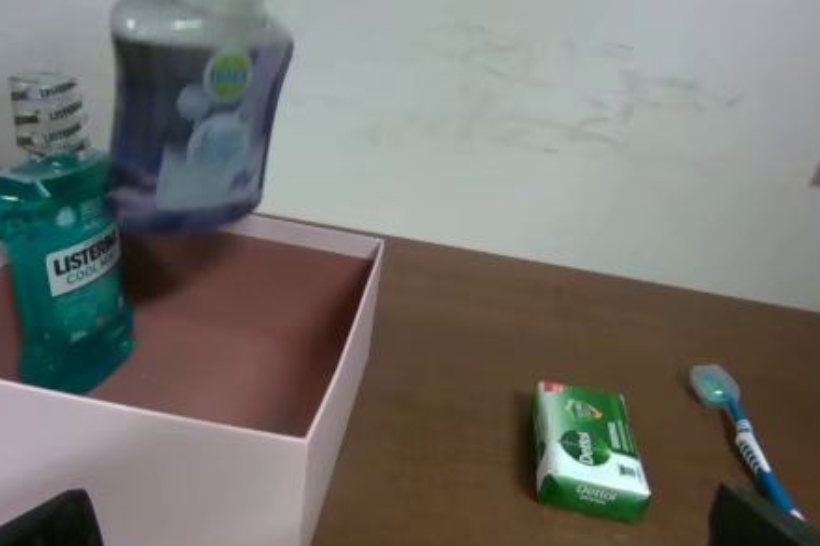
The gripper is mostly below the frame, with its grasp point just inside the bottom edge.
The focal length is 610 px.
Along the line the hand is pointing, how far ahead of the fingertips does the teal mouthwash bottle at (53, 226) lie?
8.2 in
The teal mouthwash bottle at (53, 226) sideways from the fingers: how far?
6.5 in to the left
